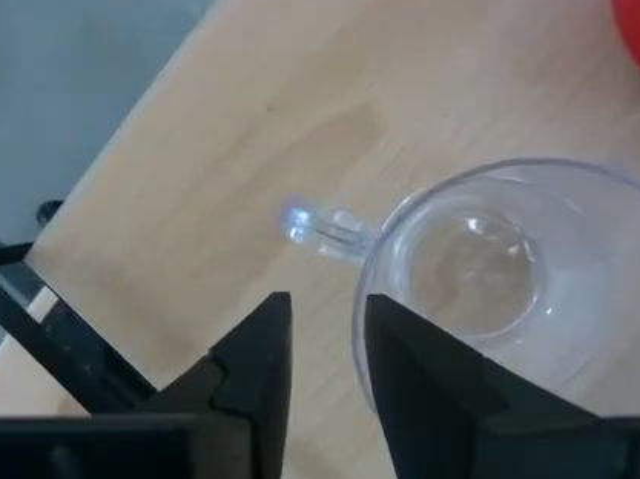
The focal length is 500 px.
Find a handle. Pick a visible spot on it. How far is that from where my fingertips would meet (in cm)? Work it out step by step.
Where the fingertips would meet: at (330, 314), depth ≈ 11.0 cm
Handle: at (321, 227), depth ≈ 22.9 cm
Ahead = object depth − fingertip depth = 22.9 − 11.0 = 11.9 cm
Right of the fingertips ≈ 0.7 cm
Down from the fingertips ≈ -1.9 cm
Straight-line distance = √(ahead² + right² + down²) = √(11.9² + 0.7² + (-1.9)²) = 12.1 cm
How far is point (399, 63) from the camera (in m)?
0.21
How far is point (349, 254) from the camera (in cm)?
22.7
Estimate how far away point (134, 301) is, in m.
0.25
